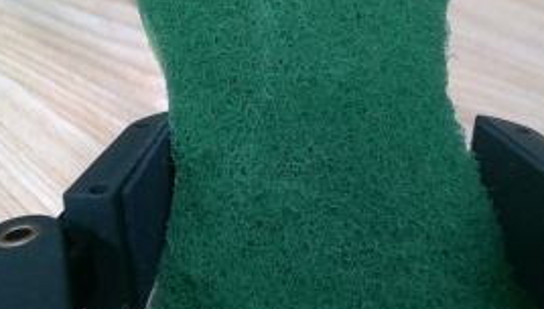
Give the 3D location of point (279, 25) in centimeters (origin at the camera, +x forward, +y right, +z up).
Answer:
(8.9, 0.2, 2.6)

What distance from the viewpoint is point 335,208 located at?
3.12 inches

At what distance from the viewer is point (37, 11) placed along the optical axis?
0.635 ft

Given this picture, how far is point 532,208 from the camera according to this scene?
0.074m

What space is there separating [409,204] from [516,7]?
0.155 meters

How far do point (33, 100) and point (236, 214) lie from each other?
0.129 m

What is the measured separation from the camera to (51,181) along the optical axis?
0.156 metres

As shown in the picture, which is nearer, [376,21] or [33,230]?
[33,230]

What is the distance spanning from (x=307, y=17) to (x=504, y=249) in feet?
0.193

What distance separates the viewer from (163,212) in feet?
0.274

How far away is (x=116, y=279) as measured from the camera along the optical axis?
69mm

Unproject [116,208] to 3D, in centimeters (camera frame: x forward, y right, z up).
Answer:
(6.6, -2.3, -0.8)

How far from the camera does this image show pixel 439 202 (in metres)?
0.081

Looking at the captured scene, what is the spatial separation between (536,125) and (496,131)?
9.1 cm

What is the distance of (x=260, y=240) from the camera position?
0.078 metres

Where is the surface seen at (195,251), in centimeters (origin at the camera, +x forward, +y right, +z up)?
(8.0, -1.3, -1.7)

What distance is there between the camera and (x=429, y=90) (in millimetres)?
89

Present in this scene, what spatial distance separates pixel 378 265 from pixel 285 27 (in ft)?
0.161

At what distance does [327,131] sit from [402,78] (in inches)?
0.79
